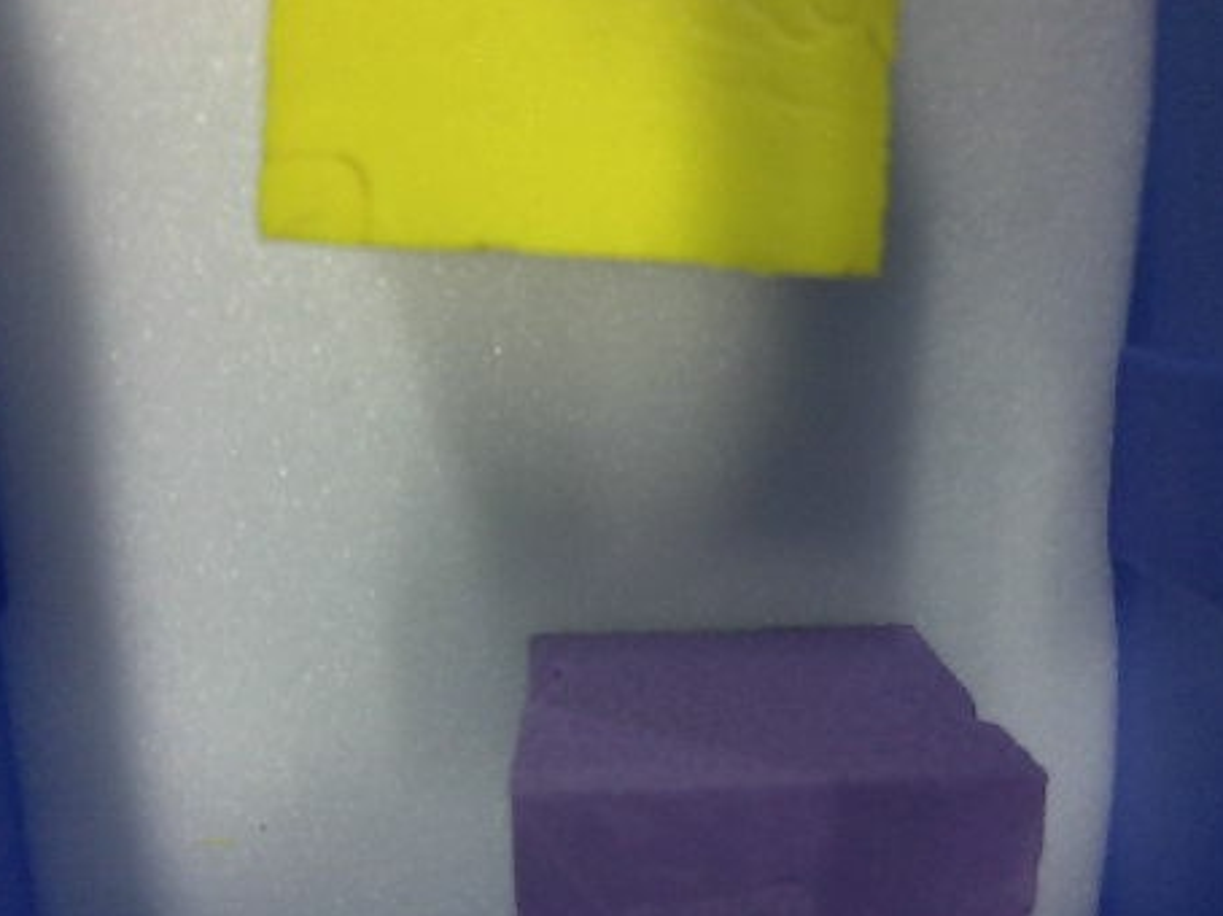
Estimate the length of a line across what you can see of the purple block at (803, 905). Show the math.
Real size ≈ 5.7 cm
Opposite edges: (518, 905), (1033, 905)
Size in pixels = 1033 − 518 = 515 px
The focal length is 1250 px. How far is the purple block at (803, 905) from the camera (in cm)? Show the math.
Distance from the camera = focal length × real size ÷ size in pixels = 1250 × 5.7 ÷ 515 = 13.8 cm
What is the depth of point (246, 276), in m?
0.177
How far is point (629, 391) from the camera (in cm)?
18.4
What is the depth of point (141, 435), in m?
0.181
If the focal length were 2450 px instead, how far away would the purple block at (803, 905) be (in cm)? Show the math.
Distance from the camera = focal length × real size ÷ size in pixels = 2450 × 5.7 ÷ 515 = 27.1 cm
